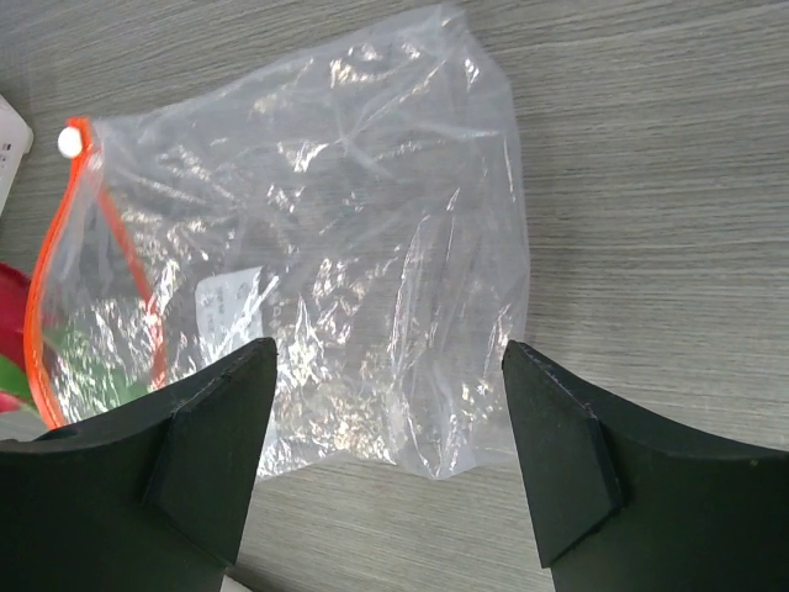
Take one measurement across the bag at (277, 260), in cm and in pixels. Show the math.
Actual size: about 26.4 cm
Opposite edges: (274, 476), (280, 61)
Size in the image = sqrt((280 - 274)^2 + (476 - 61)^2) = 415 px
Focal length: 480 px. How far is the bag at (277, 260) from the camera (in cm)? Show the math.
Depth = focal length * actual size / size in the image = 480 * 26.4 / 415 = 30.5 cm
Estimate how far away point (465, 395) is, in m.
0.255
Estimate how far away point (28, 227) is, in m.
0.422
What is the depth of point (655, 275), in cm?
22.0
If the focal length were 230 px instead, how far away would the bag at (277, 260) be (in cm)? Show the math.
Depth = focal length * actual size / size in the image = 230 * 26.4 / 415 = 14.6 cm
